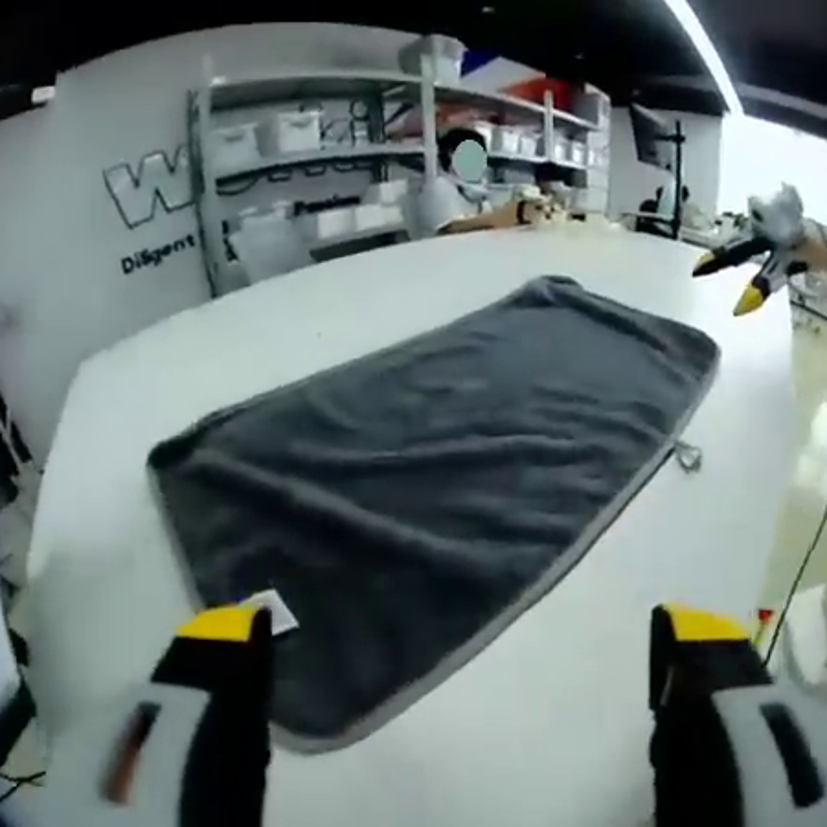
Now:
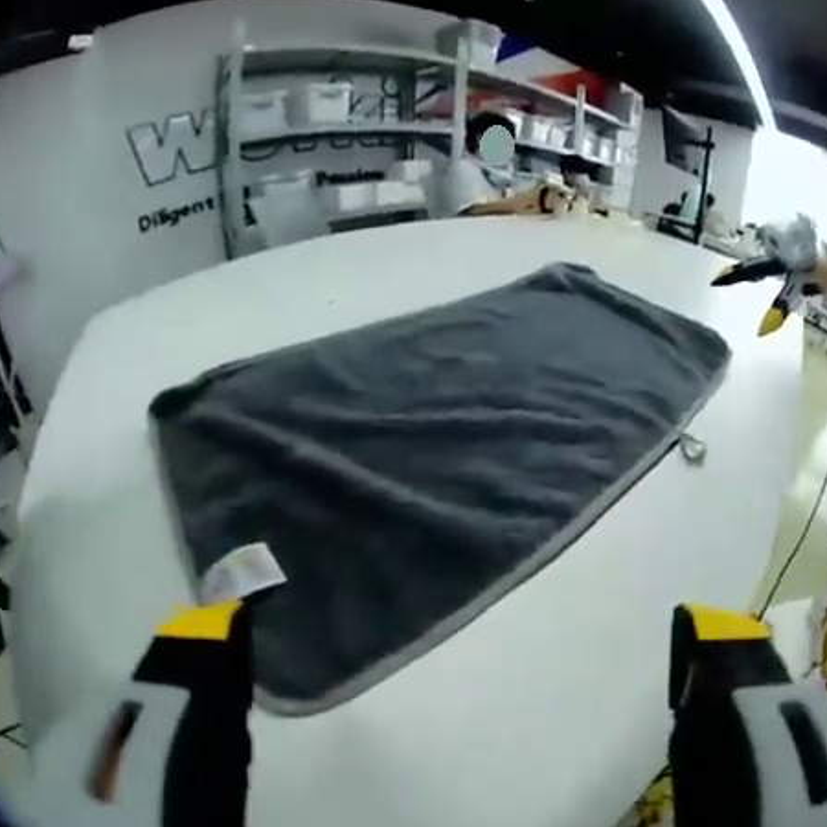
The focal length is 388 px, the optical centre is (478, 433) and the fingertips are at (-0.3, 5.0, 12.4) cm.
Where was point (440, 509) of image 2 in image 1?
[442, 546]
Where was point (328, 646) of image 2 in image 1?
[343, 684]
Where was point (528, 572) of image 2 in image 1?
[532, 599]
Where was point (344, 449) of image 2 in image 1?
[345, 490]
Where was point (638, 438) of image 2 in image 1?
[633, 452]
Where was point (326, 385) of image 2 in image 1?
[320, 425]
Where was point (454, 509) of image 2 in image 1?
[456, 544]
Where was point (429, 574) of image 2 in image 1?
[436, 611]
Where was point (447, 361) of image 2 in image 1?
[439, 391]
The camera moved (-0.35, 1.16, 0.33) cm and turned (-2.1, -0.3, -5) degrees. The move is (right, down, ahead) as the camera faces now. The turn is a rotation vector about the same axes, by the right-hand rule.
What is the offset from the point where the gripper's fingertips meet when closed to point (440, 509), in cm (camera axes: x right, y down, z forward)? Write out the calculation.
In image 1: (442, 546)
Lens distortion: too large to triangulate
Estimated depth: about 21.7 cm
Right of the camera: about -2.2 cm
Down from the camera: about 4.4 cm
From the fingertips = (right, down, depth) - fingertips = (-2.2, 4.4, 21.7) - (-0.3, 5.0, 12.4) = (-1.9, -0.6, 9.3) cm
Would the fingertips close on that exact spot? no
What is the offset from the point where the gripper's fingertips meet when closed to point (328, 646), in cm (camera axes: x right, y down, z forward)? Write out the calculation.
In image 1: (343, 684)
Lens distortion: too large to triangulate
Estimated depth: about 15.4 cm
Right of the camera: about -7.1 cm
Down from the camera: about 10.1 cm
From the fingertips = (right, down, depth) - fingertips = (-7.1, 10.1, 15.4) - (-0.3, 5.0, 12.4) = (-6.8, 5.1, 3.0) cm
Would the fingertips close on that exact spot? no
